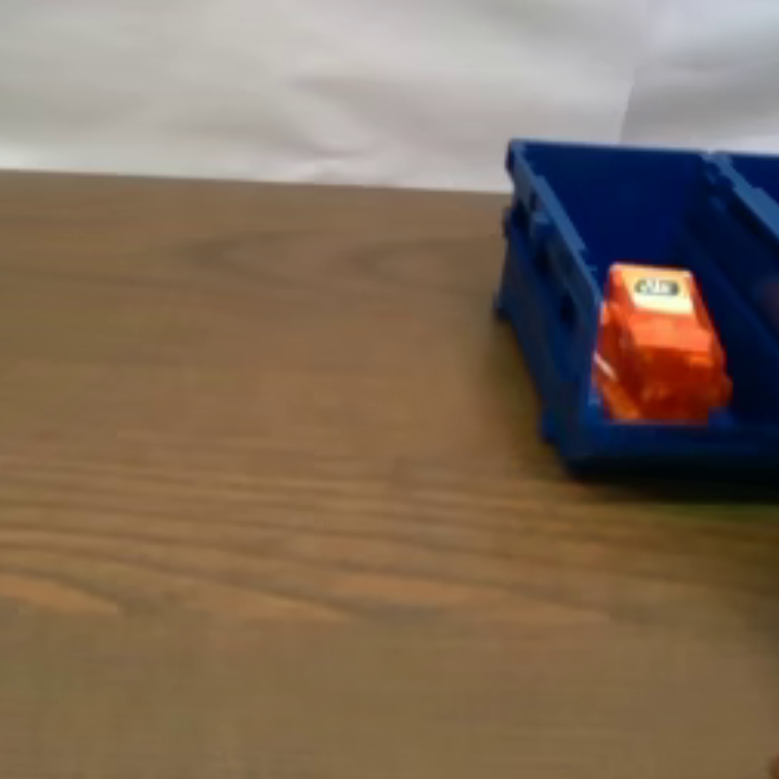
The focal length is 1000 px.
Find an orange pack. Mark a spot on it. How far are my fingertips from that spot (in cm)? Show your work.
Where the fingertips would meet: at (295, 692), depth ≈ 9.6 cm
Orange pack: at (660, 352), depth ≈ 39.3 cm
Ahead = object depth − fingertip depth = 39.3 − 9.6 = 29.7 cm
Right of the fingertips ≈ 14.5 cm
Down from the fingertips ≈ -2.4 cm
Distance = √(ahead² + right² + down²) = √(29.7² + 14.5² + (-2.4)²) = 33.1 cm
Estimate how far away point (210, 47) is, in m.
0.59
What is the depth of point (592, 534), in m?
0.37
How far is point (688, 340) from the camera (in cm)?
39.3
